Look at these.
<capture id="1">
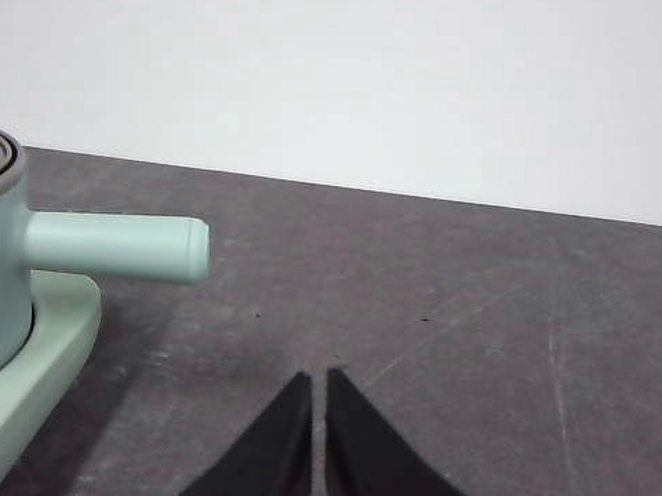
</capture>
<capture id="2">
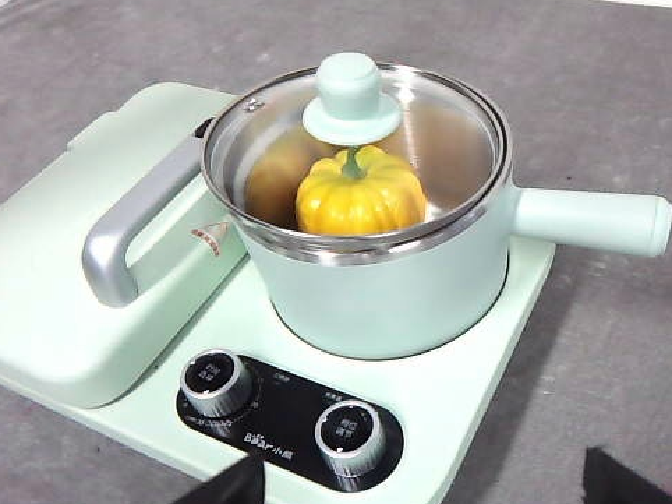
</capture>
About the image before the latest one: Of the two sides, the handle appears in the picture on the left.
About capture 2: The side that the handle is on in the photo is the right.
